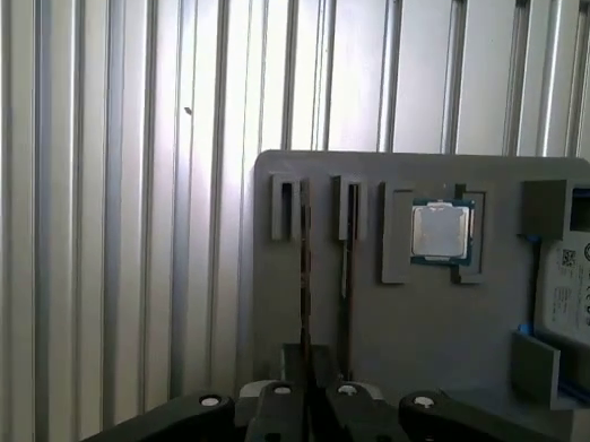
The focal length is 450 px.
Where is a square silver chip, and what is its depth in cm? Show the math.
Position in the image: (441, 223)
Opposite edges: (440, 260), (442, 202)
Apparent span = √((442 - 440)² + (260 - 202)²) = 58 px
True span ≈ 3.3 cm
Depth = focal length · true span / apparent span = 450 · 3.3 / 58 = 25.6 cm
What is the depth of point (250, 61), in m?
0.253
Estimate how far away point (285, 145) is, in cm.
25.7
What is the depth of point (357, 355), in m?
0.263
